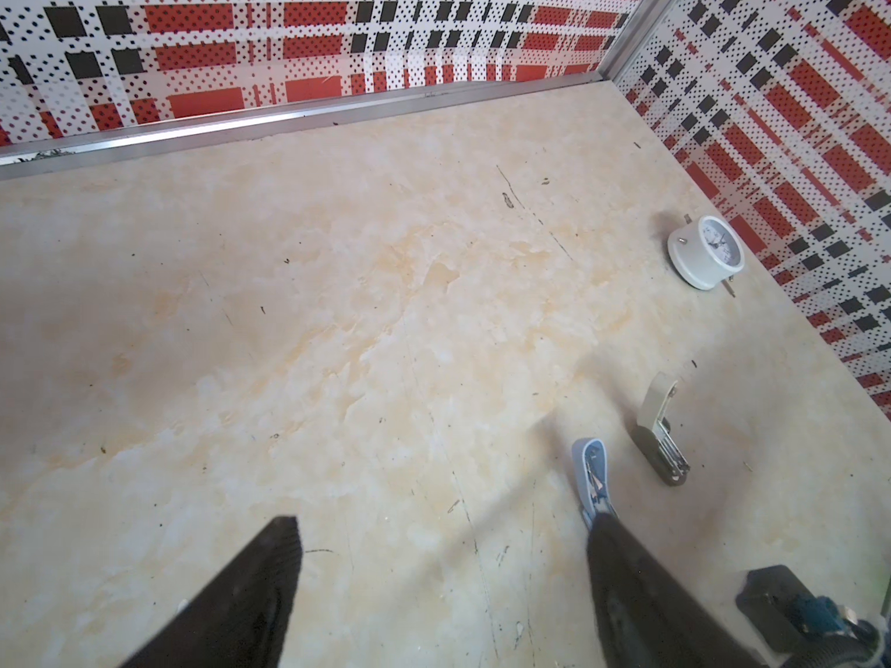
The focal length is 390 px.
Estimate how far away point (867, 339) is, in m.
0.601
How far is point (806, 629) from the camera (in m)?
0.224
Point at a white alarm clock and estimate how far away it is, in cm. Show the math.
Position in the image: (704, 247)
Endpoints: (689, 223), (722, 279)
Size in pixels = √((722 − 689)² + (279 − 223)²) = 65 px
True size ≈ 7.8 cm
Distance = focal length × true size ÷ size in pixels = 390 × 7.8 ÷ 65 = 46.8 cm
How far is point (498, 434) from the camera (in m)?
0.345
